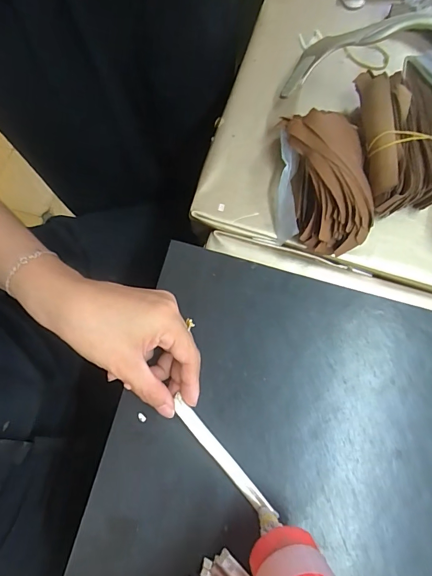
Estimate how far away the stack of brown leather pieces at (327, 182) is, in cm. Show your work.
Edge pixels: (315, 108), (336, 256)
Physical size ≈ 14.0 cm
Size in the image = √((336 - 315)² + (256 - 108)²) = 149 px
Focal length ≈ 370 px
Distance from the camera = focal length × physical size / size in the image = 370 × 14.0 / 149 = 34.8 cm
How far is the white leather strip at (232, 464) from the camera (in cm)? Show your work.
Edge pixels: (175, 396), (276, 517)
Physical size ≈ 12.3 cm
Size in the image = √((276 - 175)² + (517 - 396)²) = 158 px
Distance from the camera = focal length × physical size / size in the image = 370 × 12.3 / 158 = 28.8 cm
